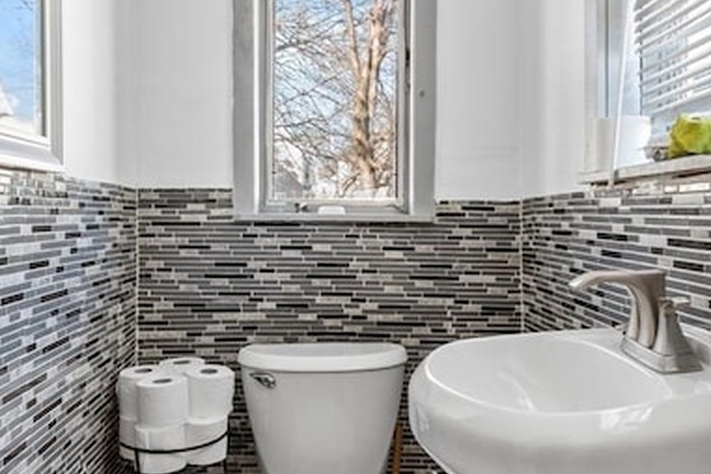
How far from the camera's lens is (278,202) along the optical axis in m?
2.04

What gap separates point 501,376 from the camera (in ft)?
3.73

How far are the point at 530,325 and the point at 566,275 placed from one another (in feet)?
1.03

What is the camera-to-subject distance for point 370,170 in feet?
6.78

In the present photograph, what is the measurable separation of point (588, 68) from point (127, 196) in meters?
1.22

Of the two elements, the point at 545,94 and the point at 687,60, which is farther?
the point at 545,94

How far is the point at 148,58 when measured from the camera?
74.9 inches

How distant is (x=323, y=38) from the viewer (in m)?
2.04

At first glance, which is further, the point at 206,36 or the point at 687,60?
the point at 206,36

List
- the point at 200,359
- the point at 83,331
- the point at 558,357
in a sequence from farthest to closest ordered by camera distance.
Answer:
the point at 200,359
the point at 83,331
the point at 558,357

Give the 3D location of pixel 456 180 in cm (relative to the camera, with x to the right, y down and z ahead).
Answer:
(29, -16, 195)

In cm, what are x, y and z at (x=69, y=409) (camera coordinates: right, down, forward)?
(-61, 37, 144)

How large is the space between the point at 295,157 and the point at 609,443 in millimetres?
1463

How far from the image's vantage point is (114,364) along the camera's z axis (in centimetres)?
175

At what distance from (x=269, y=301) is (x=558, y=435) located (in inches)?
50.3

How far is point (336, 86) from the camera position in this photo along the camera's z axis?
2051mm

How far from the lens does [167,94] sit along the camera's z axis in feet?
6.28

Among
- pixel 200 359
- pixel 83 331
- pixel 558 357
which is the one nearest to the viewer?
pixel 558 357

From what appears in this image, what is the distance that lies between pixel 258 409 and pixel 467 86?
3.47 ft

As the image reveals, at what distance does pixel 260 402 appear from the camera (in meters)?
1.73

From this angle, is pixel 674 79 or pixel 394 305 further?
pixel 394 305

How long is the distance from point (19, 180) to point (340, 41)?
1.13m

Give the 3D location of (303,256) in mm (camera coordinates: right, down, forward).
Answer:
(-150, 54, 1930)
